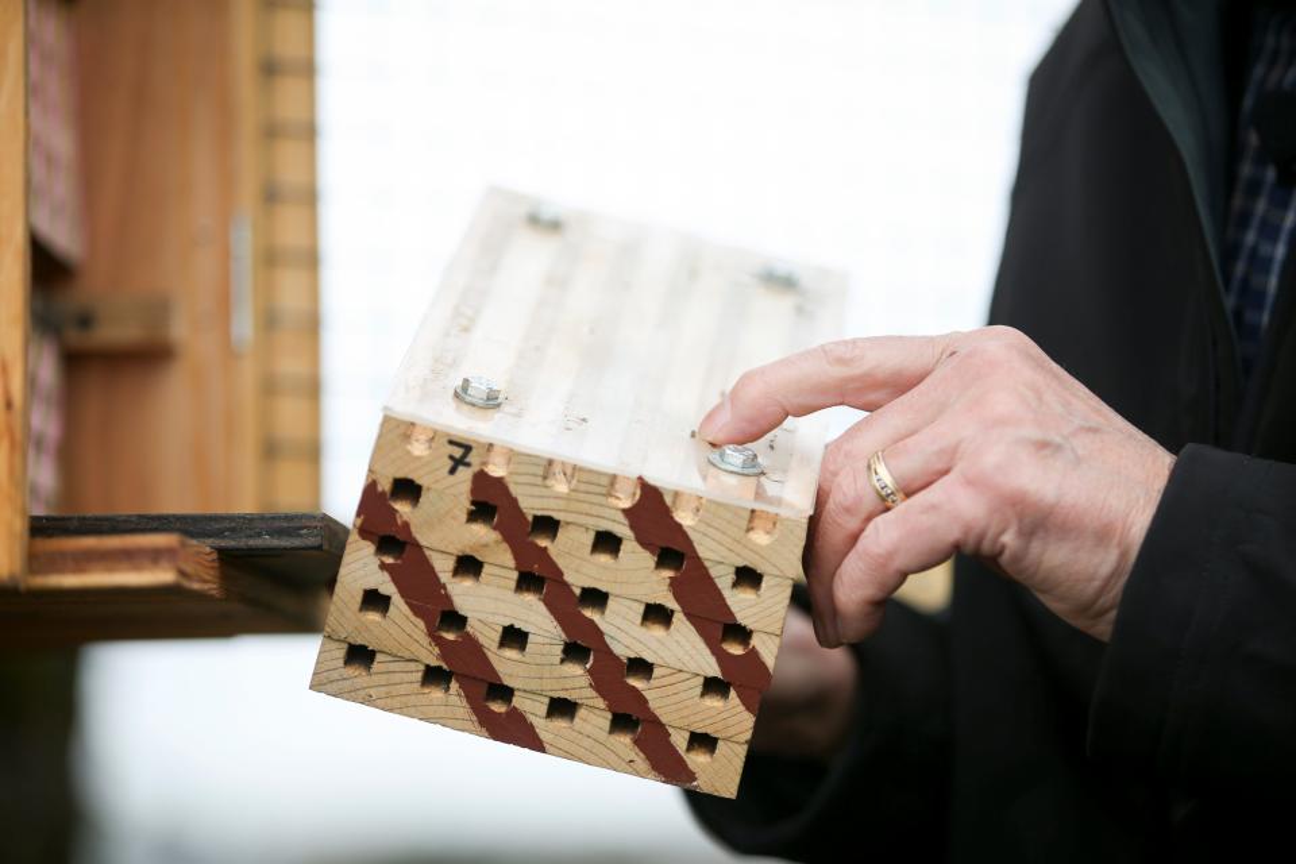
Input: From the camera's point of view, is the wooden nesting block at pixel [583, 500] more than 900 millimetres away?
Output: no
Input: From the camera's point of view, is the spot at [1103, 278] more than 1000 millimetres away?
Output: no
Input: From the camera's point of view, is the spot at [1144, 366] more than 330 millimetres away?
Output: yes
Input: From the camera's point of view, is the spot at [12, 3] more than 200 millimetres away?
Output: yes
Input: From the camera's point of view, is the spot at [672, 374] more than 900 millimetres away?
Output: no
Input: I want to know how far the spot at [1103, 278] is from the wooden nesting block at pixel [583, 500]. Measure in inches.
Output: 11.2 inches
